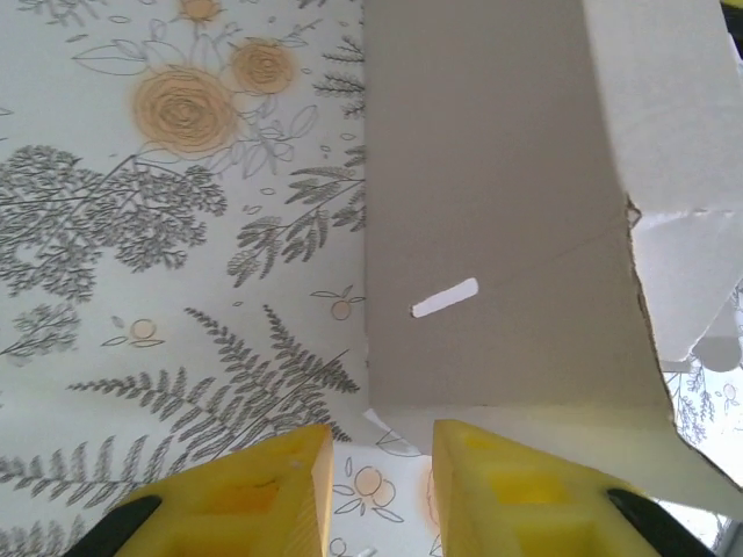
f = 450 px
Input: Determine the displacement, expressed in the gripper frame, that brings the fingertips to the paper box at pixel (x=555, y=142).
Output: 3.5 cm right, 5.7 cm up, 2.6 cm forward
